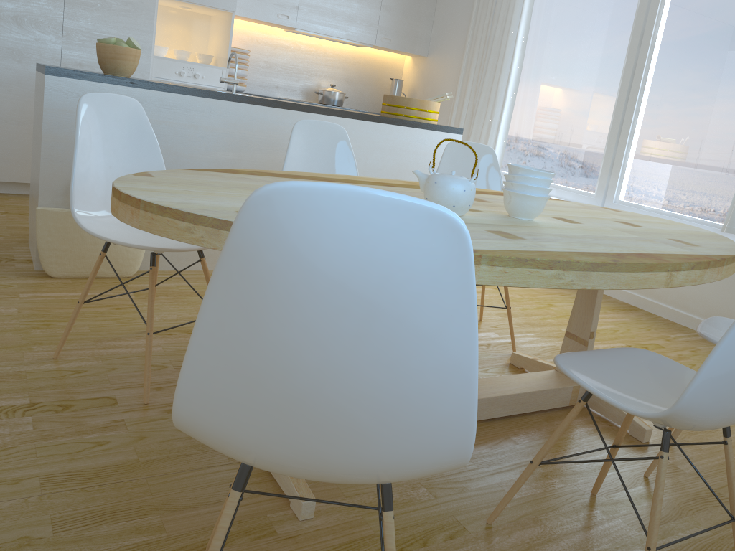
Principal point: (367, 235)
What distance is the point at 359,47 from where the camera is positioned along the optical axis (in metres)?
6.20

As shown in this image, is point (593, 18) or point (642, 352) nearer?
point (642, 352)

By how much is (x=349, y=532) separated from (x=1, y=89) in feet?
13.3

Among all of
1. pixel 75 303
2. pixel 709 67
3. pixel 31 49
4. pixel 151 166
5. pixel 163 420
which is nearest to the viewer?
pixel 163 420

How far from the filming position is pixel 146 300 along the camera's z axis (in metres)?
2.83

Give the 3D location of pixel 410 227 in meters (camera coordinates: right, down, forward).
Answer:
(0.05, -0.01, 0.72)

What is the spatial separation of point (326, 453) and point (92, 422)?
120 cm

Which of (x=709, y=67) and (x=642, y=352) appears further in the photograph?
(x=709, y=67)

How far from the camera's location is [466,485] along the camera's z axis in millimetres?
1787

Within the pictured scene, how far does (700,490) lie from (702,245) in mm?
760

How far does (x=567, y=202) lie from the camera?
2687 millimetres

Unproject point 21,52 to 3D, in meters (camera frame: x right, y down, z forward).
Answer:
(-2.34, -1.24, 4.29)

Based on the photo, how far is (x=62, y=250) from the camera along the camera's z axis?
9.55 ft

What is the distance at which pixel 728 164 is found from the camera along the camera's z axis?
3.74 metres

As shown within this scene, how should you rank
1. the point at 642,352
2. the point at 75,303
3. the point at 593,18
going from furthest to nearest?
the point at 593,18, the point at 75,303, the point at 642,352

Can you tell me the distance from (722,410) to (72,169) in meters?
1.90

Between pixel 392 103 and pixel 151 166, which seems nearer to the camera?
pixel 151 166

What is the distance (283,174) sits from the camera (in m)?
2.13

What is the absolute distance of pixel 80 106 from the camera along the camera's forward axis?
207cm

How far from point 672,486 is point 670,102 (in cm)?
285

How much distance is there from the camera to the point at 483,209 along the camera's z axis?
203 centimetres

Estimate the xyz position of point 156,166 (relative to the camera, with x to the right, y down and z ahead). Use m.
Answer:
(-0.78, -0.25, 2.33)

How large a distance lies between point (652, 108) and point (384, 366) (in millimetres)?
3978
